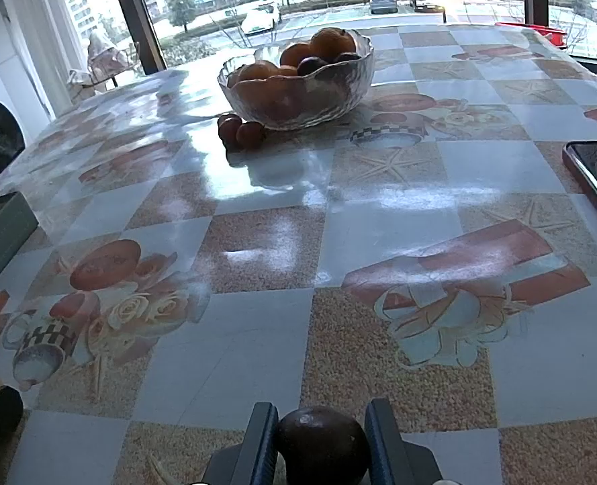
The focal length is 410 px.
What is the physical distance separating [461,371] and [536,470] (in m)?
0.044

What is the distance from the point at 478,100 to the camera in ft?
0.970

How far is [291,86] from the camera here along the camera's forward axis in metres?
0.277

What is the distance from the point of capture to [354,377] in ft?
0.448

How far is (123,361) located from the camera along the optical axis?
0.165 meters

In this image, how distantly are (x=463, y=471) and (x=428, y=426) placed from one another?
19mm

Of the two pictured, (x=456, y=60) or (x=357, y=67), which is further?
(x=456, y=60)

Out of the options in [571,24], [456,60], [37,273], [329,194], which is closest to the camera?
[329,194]

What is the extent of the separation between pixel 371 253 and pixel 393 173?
69mm

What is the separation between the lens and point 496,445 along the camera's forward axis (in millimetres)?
105

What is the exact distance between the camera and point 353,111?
315mm

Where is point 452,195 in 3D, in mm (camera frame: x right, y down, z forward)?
(79, -27, 205)

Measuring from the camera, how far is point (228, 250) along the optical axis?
0.684 feet

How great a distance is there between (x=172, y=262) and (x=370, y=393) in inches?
5.10

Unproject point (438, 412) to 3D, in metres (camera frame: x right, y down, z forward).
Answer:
(0.045, 0.054, 0.119)

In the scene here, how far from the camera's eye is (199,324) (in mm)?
172

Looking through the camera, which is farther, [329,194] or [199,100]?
[199,100]

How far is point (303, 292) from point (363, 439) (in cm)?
8.1

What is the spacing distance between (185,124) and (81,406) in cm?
29.6

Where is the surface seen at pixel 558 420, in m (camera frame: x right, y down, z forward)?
(0.084, 0.054, 0.104)

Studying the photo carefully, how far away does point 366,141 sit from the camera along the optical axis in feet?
0.883

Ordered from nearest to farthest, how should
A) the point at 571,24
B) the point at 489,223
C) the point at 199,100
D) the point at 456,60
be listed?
the point at 489,223 → the point at 456,60 → the point at 199,100 → the point at 571,24

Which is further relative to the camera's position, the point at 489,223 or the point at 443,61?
the point at 443,61
